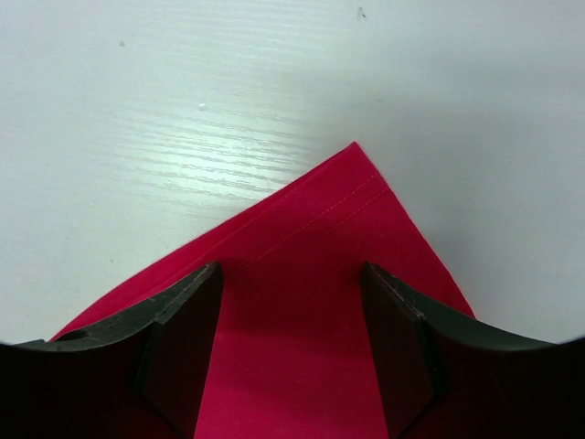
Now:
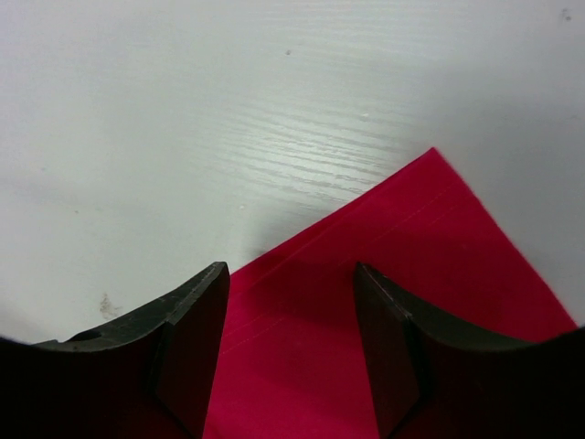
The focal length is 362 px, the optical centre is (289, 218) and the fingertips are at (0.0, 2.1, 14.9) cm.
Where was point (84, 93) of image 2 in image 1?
out of view
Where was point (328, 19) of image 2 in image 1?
[158, 11]
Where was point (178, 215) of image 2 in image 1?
[20, 219]
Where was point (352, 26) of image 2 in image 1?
[181, 18]
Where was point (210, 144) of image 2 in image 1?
[48, 140]
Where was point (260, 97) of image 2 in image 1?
[98, 89]
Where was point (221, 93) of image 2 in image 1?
[54, 86]
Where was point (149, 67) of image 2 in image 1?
out of view
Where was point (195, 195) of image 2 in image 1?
[37, 196]
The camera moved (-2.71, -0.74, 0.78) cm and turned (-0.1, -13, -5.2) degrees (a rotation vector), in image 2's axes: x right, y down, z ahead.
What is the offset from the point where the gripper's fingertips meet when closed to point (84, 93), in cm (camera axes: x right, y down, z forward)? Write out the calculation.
In image 1: out of view, so can't triangulate
Depth by eye ≈ 18.5 cm
Right of the camera = (x - centre x) * depth / focal length = (84 - 289) * 18.5 / 362 = -10.5 cm
Down from the camera = (y - centre y) * depth / focal length = (93 - 218) * 18.5 / 362 = -6.4 cm
From the fingertips = (right, down, depth) - fingertips = (-10.5, -6.4, 18.5) - (0.0, 2.1, 14.9) = (-10.5, -8.5, 3.6) cm
Between the fingers? no
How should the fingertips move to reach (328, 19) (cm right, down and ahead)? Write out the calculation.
In image 1: (158, 11)
Lens distortion: small
With the camera's turn undone = (158, 11) rotated by (0.1, 13, 5.2) degrees = (263, 13)
Shift in x = 263 - 328 = -65 px
Pixels from centre = 263 - 289 = -26 px
Depth = (focal length * move right - pixels from centre * move ahead) / shift = (362 * (-2.71) - (-26) * 0.78) / (-65) = (-981.02 - (-20.28)) / (-65) = -960.74 / (-65) = 14.8 cm
Right of the camera = (x - centre x) * depth / focal length = (328 - 289) * 14.8 / 362 = 1.6 cm
Down from the camera = (y - centre y) * depth / focal length = (19 - 218) * 14.8 / 362 = -8.1 cm
From the fingertips = (right, down, depth) - fingertips = (1.6, -8.1, 14.8) - (0.0, 2.1, 14.9) = (1.6, -10.2, -0.1) cm
Between the fingers? no
